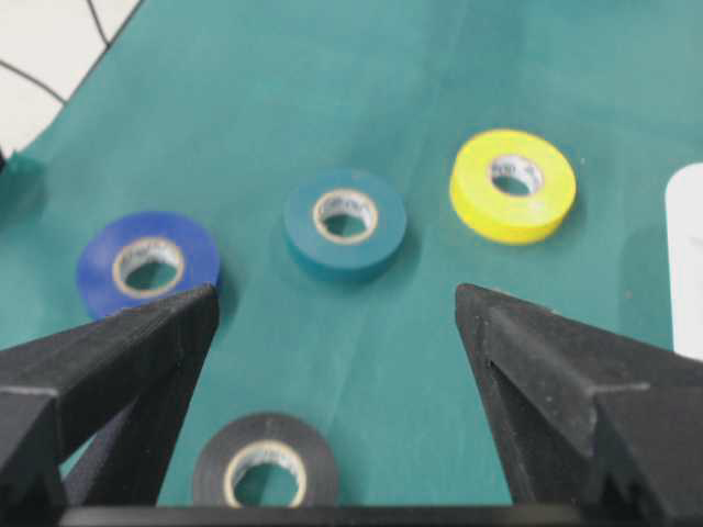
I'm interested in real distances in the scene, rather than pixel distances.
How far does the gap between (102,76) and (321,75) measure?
14.5 centimetres

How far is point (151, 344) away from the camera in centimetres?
11.8

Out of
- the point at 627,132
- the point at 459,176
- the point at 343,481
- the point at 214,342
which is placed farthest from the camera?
the point at 627,132

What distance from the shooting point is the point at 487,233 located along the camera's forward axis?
41.9 cm

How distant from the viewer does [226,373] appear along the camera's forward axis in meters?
0.363

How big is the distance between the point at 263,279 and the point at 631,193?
0.238 metres

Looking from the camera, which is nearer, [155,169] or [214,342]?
[214,342]

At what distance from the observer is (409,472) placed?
0.342 meters

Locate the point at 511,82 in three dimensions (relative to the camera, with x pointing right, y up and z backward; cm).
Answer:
(11.3, 13.3, -49.8)

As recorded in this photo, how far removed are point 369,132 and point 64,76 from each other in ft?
0.676

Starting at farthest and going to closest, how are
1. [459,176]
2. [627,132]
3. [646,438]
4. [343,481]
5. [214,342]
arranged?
[627,132]
[459,176]
[214,342]
[343,481]
[646,438]

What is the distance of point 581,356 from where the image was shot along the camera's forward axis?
101mm

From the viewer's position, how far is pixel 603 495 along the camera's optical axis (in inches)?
3.43

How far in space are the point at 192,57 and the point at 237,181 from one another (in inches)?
4.54

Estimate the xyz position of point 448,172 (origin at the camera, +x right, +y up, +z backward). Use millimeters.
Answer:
(63, 63, -448)

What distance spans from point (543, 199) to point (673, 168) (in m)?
0.111

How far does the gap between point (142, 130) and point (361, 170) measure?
0.462ft

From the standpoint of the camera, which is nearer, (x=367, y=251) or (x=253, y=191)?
(x=367, y=251)

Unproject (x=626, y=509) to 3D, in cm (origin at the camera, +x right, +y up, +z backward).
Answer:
(3.1, -2.7, -8.0)

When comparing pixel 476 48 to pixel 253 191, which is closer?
pixel 253 191

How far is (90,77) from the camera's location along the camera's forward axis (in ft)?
1.544

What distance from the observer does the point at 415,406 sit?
1.183 ft

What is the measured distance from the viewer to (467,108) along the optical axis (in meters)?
0.481
